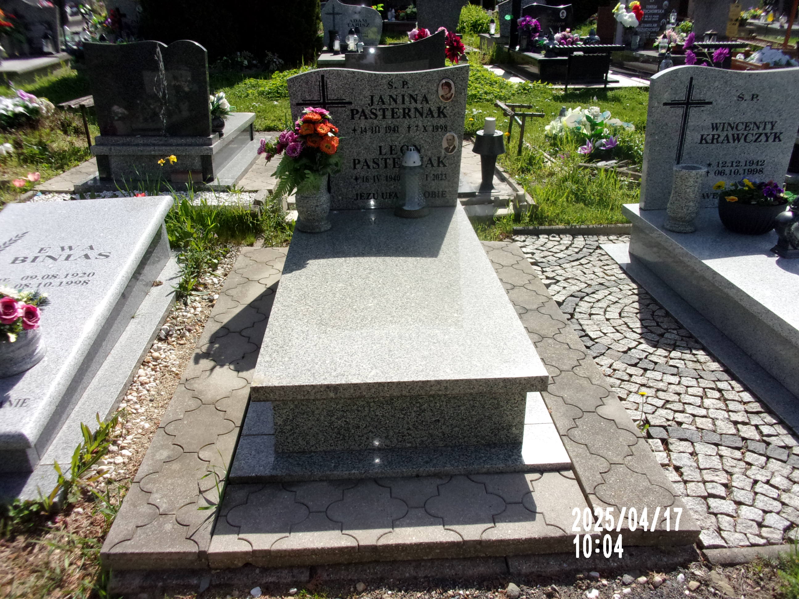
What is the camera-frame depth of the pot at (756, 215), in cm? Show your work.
Edges: (718, 202), (786, 209)
Actual span across the view: about 32.2 cm
Span in the image = sqrt((786 - 718)^2 + (209 - 202)^2) = 68 px
Focal length: about 650 px
Distance from the camera = focal length * actual span / span in the image = 650 * 32.2 / 68 = 307.8 cm
